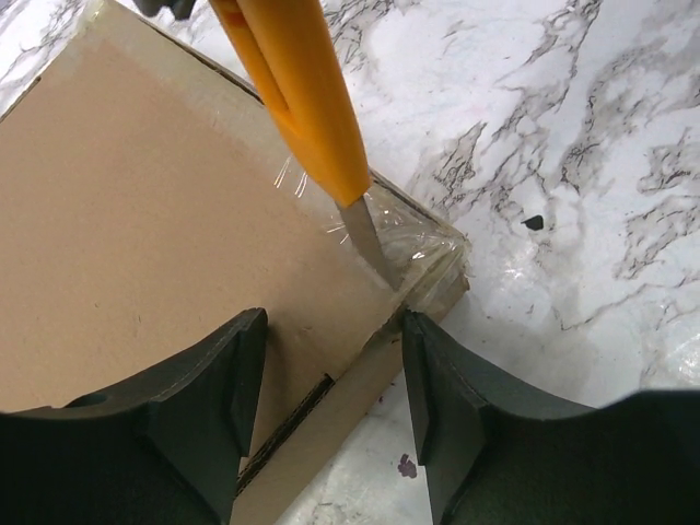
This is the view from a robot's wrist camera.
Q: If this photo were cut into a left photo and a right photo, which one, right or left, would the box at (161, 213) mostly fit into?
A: left
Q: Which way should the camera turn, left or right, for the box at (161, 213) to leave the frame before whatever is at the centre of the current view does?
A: right
